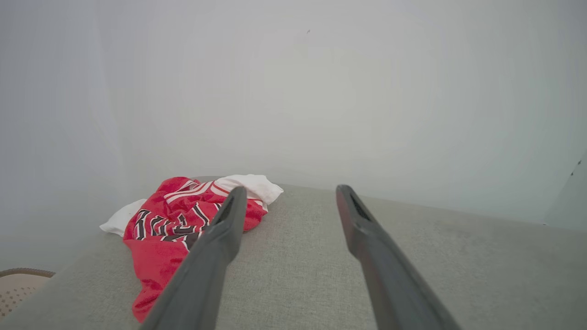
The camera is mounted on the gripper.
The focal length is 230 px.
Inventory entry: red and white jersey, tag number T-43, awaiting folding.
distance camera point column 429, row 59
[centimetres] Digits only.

53.6

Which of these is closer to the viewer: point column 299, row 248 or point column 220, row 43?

point column 299, row 248

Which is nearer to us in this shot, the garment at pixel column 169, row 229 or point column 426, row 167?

garment at pixel column 169, row 229

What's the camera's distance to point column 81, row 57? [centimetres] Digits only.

61.4

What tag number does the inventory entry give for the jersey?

The jersey's tag number is T-43.

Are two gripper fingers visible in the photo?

Yes, two are visible.

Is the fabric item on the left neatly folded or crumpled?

Crumpled.

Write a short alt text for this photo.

Gripper facing a red and white jersey on a grey surface

